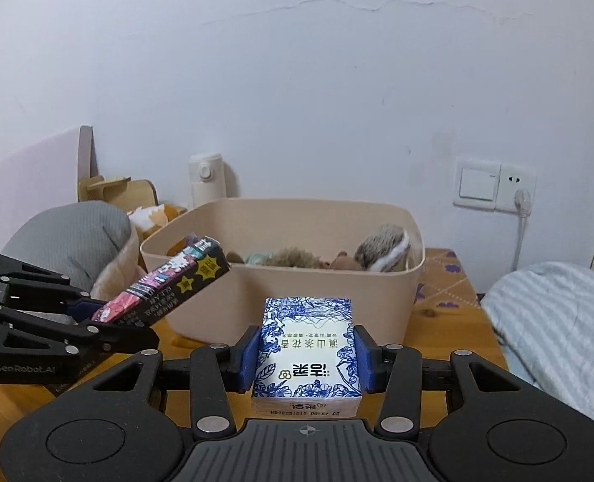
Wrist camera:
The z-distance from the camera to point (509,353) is 31 centimetres.
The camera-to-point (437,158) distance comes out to 49 centimetres.
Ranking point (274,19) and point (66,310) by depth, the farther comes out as point (274,19).
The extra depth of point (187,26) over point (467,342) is 17 centimetres.
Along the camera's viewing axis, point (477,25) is 38 centimetres out.
